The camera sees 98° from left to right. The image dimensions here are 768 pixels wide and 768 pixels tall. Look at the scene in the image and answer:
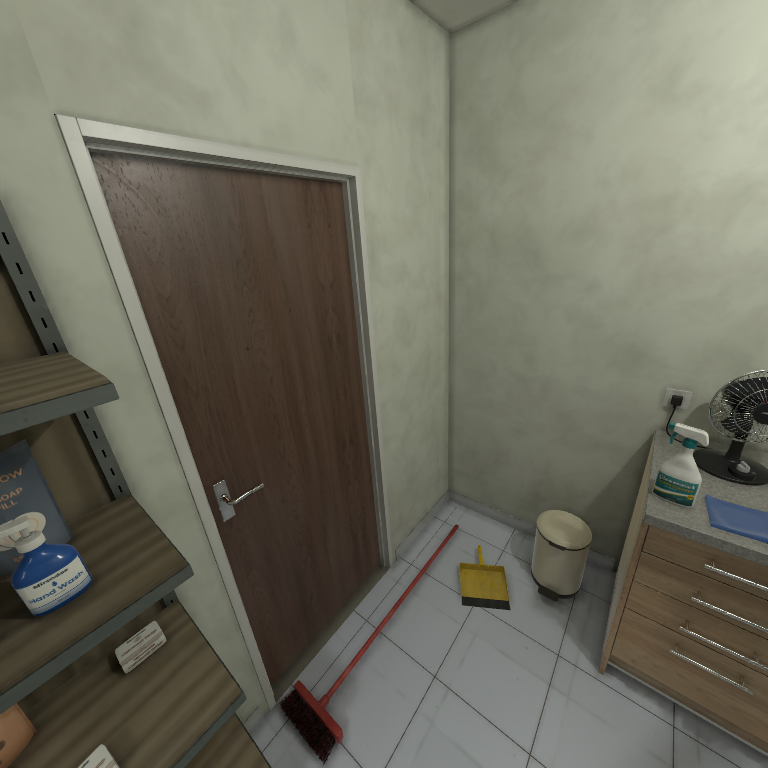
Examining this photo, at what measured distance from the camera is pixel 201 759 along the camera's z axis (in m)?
0.938

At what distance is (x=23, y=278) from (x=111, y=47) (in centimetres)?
49.8

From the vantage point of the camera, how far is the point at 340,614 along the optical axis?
5.712 feet

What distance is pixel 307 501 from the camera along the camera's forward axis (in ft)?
4.668

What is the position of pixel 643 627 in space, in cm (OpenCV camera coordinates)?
(96.0, 90.0, 123.8)

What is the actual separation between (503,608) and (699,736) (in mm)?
745

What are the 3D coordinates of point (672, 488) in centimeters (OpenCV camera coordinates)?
(92.4, 33.5, 107.2)

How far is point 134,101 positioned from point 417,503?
6.796 feet

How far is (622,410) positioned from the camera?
1.559m

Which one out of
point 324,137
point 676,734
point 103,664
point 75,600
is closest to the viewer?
point 75,600

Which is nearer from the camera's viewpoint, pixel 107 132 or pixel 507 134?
pixel 107 132

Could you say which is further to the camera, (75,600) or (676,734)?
(676,734)

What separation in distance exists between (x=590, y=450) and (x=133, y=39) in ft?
7.058

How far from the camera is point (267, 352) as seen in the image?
1.140m

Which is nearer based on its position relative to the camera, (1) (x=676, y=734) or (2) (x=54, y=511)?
(2) (x=54, y=511)

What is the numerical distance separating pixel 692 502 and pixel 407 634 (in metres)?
1.334

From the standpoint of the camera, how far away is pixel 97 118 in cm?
67.5

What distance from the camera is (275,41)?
915mm

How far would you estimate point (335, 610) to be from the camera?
5.672ft

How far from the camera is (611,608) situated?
156.9 centimetres

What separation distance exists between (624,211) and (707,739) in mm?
1999

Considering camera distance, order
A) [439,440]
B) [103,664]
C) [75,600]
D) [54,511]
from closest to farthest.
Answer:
[75,600] → [54,511] → [103,664] → [439,440]

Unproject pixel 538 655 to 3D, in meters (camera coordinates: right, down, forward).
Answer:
(0.696, 1.224, 1.509)
